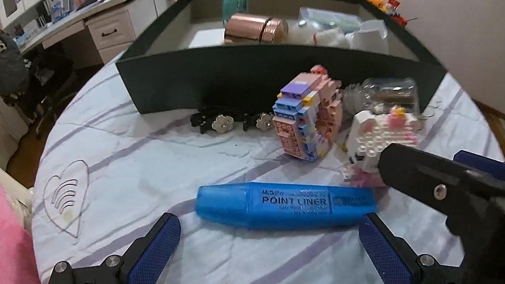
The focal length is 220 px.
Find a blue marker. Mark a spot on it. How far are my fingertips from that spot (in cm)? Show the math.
Where the fingertips would meet: pixel (267, 208), depth ~ 13.1 cm
Blue marker: pixel (246, 205), depth ~ 10.8 cm
Forward = object depth - fingertip depth = 10.8 - 13.1 = -2.3 cm
Right of the fingertips ~ -1.1 cm
Down from the fingertips ~ -0.7 cm
Distance = sqrt(forward**2 + right**2 + down**2) = sqrt((-2.3)**2 + (-1.1)**2 + (-0.7)**2) = 2.6 cm
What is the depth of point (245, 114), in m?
0.153
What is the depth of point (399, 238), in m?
0.078
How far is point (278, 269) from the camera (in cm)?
10.0
